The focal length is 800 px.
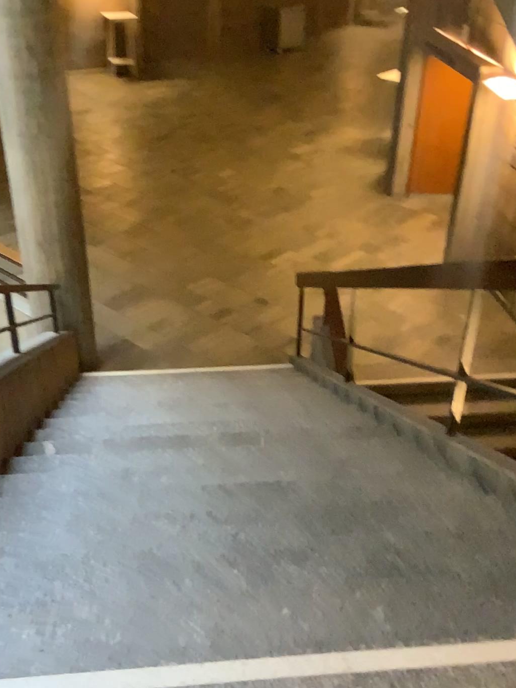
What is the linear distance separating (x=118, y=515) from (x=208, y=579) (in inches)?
28.2

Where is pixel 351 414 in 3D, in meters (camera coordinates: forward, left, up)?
(4.37, -0.51, -0.39)

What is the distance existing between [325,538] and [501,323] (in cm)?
127

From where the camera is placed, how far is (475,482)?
3038 mm

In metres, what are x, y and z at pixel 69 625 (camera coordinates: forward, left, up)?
(1.87, 0.45, -0.67)

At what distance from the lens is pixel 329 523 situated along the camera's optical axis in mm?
2624

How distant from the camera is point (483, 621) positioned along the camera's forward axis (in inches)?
73.6

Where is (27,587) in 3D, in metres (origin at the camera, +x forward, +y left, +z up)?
(2.09, 0.61, -0.65)

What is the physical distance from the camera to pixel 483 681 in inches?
62.9

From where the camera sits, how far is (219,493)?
9.98 feet

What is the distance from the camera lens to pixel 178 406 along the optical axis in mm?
4520

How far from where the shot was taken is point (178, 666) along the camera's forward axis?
162 centimetres

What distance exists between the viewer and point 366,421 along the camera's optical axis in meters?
4.21

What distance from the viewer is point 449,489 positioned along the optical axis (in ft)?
9.64

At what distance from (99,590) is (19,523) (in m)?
0.73

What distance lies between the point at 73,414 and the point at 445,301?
6.97 ft
